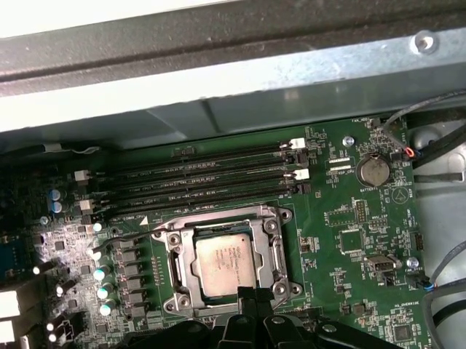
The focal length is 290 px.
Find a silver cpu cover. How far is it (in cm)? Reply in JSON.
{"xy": [214, 257], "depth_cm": 20.3}
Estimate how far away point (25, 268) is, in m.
0.21
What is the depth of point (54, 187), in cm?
21.1
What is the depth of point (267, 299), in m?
0.13
